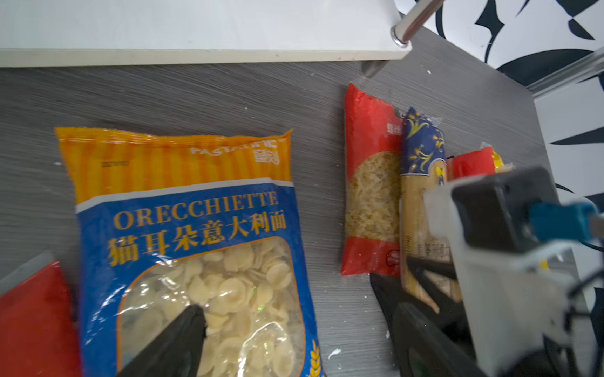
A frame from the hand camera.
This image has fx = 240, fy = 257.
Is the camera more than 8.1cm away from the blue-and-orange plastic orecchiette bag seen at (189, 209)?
Yes
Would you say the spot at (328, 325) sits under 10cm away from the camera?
No
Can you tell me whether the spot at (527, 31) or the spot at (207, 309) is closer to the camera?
The spot at (207, 309)
